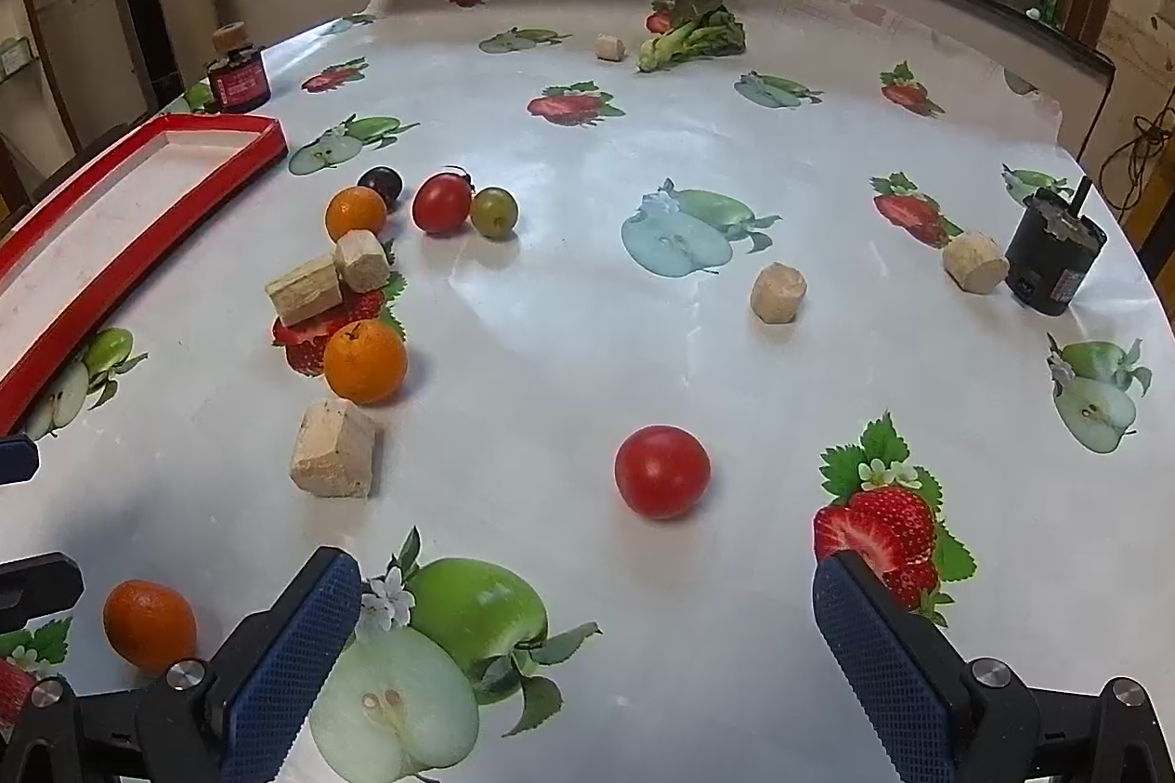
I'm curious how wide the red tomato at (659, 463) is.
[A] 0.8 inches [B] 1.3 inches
B
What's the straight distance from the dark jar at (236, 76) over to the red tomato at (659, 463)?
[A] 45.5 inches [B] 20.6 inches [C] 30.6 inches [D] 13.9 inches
B
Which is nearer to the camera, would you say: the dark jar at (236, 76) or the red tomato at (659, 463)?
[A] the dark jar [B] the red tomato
B
